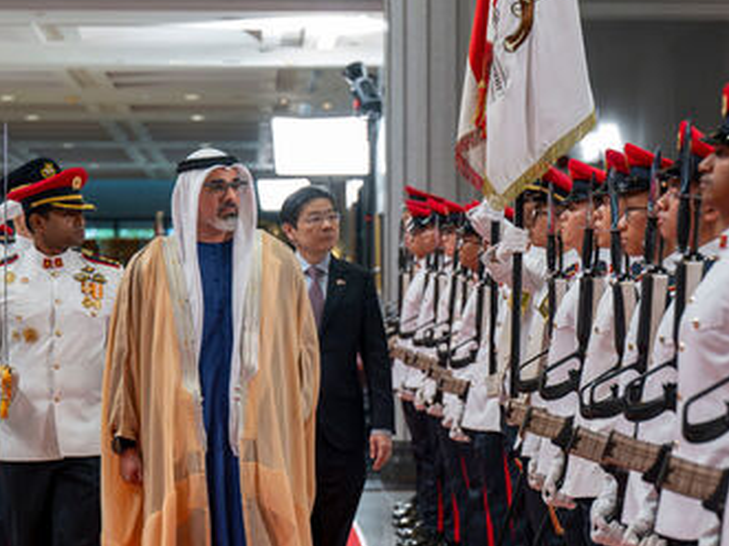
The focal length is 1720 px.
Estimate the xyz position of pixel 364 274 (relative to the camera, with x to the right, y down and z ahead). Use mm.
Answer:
(1, 4, 6203)

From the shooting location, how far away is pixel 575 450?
4682 mm

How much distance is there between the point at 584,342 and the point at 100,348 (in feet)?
5.54

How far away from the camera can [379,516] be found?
10.5 m

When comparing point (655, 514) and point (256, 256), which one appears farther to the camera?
point (256, 256)

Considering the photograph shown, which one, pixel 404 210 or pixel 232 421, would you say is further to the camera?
pixel 404 210

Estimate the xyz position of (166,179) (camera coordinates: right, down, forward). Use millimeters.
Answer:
(-4305, -2038, 37897)

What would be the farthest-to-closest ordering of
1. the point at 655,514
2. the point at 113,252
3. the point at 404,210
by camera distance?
the point at 113,252, the point at 404,210, the point at 655,514

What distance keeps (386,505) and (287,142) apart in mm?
2455

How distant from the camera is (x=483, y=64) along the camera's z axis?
21.6 feet

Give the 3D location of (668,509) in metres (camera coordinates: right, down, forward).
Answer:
(0.68, 0.53, 3.83)

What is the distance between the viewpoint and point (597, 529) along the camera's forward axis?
14.2 feet

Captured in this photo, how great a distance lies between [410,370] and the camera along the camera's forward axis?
31.5 feet

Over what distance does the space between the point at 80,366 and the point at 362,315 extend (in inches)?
40.3

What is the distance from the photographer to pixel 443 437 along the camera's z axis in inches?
337

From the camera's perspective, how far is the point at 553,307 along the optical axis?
18.3 ft

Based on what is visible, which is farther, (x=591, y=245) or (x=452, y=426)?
(x=452, y=426)

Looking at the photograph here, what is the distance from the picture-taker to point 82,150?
104 ft

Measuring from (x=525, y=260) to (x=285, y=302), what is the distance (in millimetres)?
1824

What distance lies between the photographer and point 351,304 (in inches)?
243

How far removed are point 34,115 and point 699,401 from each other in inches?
875

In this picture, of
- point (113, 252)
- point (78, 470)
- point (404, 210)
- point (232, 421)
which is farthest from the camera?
point (113, 252)

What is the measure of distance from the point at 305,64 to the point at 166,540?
1395 centimetres
